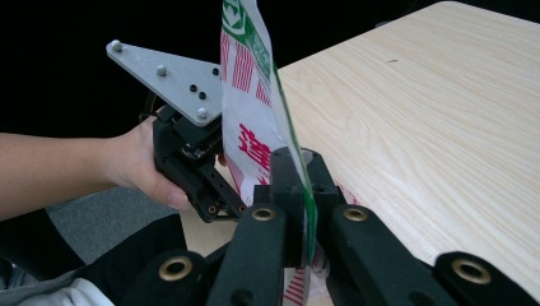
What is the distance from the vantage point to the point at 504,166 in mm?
279

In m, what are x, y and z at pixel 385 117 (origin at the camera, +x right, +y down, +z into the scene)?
(0.151, -0.045, 0.361)

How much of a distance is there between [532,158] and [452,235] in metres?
0.127

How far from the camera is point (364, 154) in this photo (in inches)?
12.85

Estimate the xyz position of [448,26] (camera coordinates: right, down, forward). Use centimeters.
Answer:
(31.0, -21.9, 47.4)

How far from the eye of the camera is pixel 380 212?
0.275 metres

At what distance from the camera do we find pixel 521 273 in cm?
21.6

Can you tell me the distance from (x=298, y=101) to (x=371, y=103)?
104 millimetres

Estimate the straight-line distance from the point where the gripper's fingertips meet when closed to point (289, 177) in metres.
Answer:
0.028

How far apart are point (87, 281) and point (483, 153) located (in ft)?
1.655

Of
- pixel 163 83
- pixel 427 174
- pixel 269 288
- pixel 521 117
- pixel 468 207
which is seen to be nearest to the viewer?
pixel 269 288

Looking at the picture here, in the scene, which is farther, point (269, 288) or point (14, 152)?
point (14, 152)

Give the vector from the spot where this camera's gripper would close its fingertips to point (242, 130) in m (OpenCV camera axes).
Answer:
(-0.022, -0.018, 0.026)

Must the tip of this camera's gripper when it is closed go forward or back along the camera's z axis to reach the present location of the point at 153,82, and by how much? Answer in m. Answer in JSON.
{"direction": "forward", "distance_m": 0.047}

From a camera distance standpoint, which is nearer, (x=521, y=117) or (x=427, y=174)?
(x=427, y=174)

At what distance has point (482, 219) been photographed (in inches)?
9.81

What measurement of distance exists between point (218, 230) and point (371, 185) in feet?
0.564

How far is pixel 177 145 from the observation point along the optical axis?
0.201 metres

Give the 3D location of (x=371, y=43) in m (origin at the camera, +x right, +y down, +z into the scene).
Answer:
(0.180, -0.192, 0.487)

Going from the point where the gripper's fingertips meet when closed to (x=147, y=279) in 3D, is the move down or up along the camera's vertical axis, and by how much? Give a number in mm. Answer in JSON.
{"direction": "down", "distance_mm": 18}

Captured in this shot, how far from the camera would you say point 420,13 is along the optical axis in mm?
523

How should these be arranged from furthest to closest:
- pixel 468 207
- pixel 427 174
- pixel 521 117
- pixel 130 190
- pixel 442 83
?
pixel 130 190
pixel 442 83
pixel 521 117
pixel 427 174
pixel 468 207

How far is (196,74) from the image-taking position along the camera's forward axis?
16.9 centimetres

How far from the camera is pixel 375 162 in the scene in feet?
1.037

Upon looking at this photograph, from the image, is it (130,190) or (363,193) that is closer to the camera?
(363,193)

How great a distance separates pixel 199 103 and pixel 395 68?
0.368m

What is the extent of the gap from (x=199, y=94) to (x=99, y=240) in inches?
47.08
